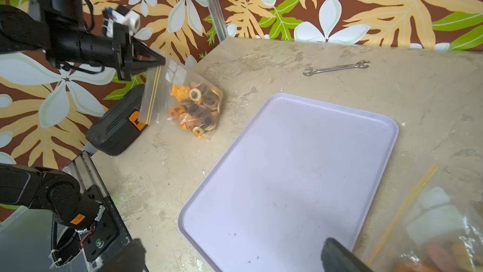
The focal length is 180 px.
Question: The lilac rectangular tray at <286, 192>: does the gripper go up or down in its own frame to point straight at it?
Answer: down

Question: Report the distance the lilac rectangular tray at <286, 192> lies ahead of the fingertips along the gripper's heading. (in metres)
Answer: 0.196

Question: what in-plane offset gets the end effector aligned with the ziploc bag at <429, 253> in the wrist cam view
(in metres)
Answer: right by 0.245, down by 0.126

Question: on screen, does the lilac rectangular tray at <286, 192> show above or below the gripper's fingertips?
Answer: Above

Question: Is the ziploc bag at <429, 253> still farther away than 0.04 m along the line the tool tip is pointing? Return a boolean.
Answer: True

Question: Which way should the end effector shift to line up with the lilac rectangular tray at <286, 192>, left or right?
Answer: right

